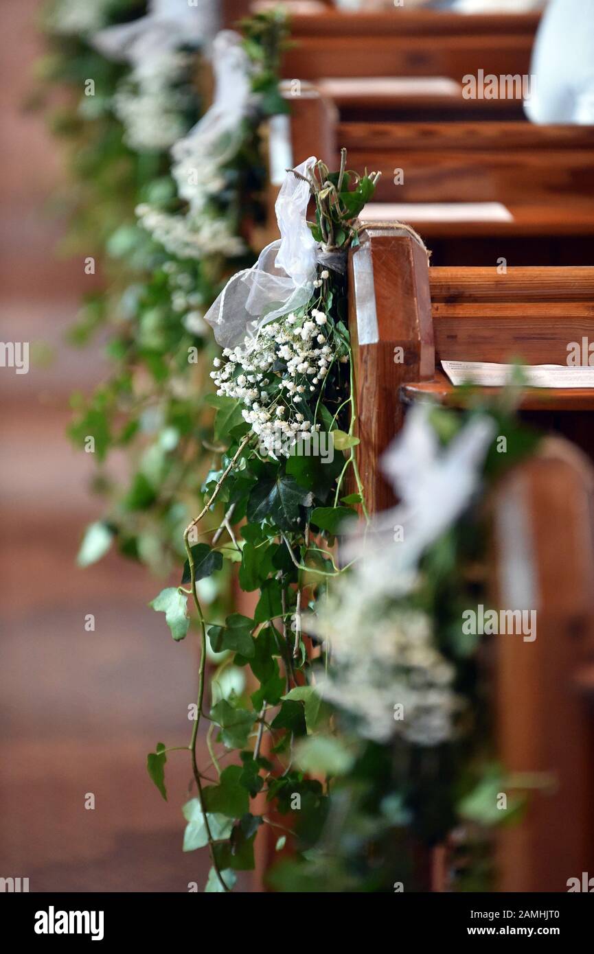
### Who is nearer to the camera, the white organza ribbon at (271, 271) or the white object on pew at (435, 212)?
white organza ribbon

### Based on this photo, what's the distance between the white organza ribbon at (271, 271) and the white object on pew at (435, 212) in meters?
0.65

